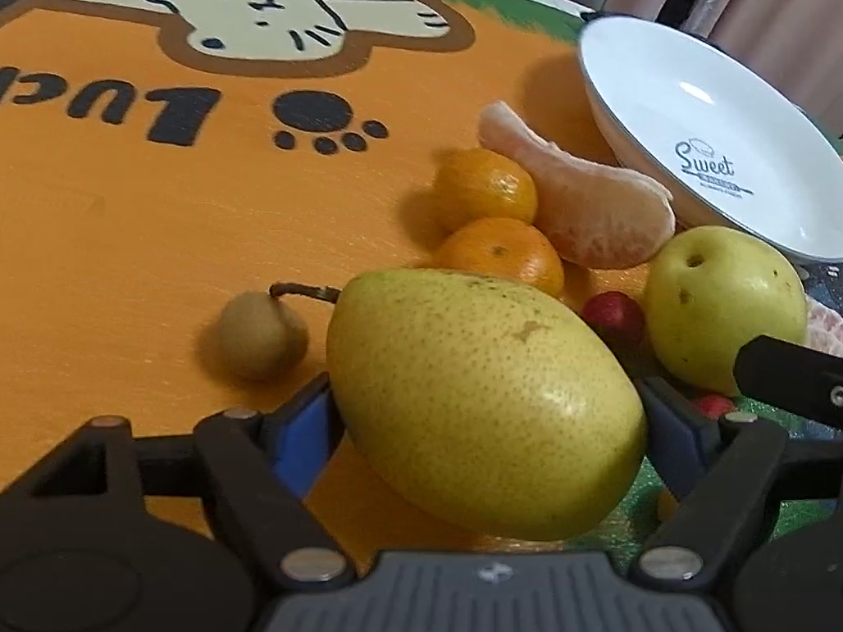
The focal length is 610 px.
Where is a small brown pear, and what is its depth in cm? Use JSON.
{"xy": [260, 334], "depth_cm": 16.7}
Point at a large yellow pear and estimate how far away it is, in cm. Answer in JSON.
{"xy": [485, 400], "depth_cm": 11.0}
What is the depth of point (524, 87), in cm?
34.8
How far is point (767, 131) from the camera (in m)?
0.39
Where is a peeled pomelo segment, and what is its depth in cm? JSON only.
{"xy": [581, 195], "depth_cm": 23.1}
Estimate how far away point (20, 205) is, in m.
0.18
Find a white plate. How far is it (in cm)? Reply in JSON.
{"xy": [725, 142], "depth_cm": 38.5}
